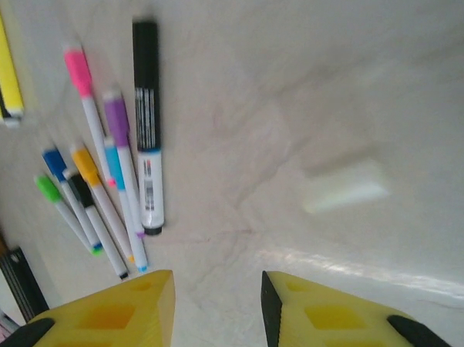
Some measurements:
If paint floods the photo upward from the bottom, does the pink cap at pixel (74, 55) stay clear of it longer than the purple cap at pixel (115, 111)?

yes

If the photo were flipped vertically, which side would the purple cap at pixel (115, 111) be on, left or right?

left

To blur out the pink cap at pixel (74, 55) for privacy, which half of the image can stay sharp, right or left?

right

